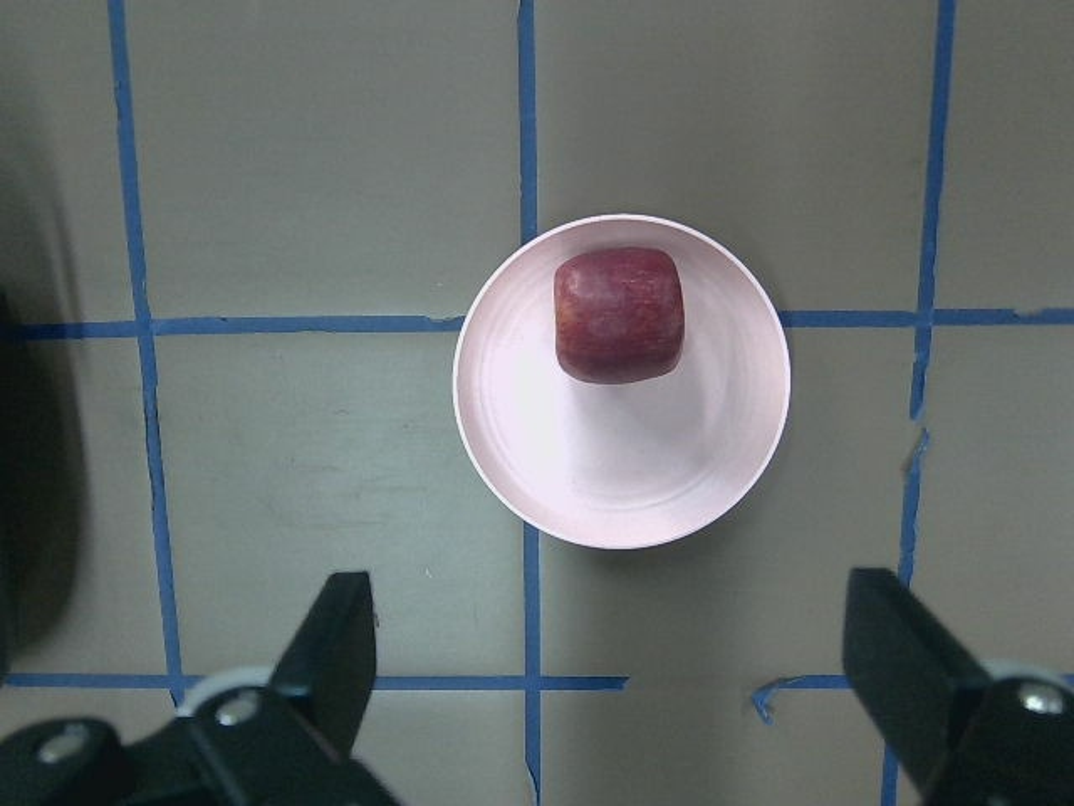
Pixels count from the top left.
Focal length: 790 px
Do you know how wide the plate is?
1) 5.4 inches
2) 2.7 inches
3) 3.8 inches
4) 7.7 inches
4)
Do you know how wide the apple is?
1) 10.0 inches
2) 5.1 inches
3) 2.6 inches
4) 19.6 inches
3)
Figure out whether the plate or the apple is nearer the camera.
1) the plate
2) the apple
2)
